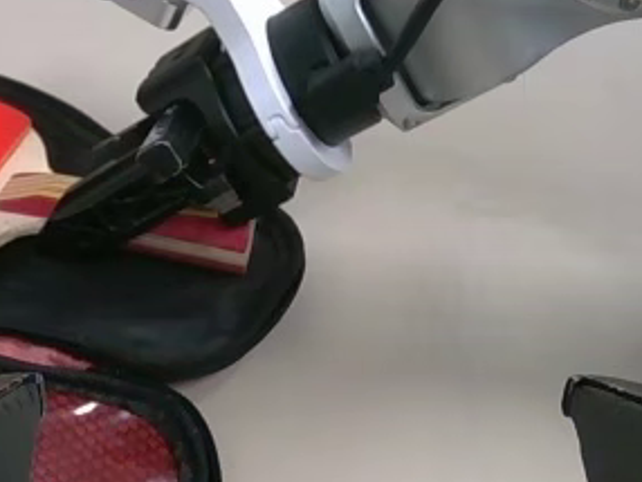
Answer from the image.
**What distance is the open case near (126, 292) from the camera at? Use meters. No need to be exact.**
~0.33 m

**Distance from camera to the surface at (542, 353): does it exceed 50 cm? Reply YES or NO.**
NO

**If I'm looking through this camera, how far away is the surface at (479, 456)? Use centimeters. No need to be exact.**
~29 cm

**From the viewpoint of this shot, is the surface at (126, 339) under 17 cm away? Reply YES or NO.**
NO

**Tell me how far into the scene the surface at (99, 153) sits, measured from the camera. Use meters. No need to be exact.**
~0.34 m

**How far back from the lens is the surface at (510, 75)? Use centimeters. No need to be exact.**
~29 cm

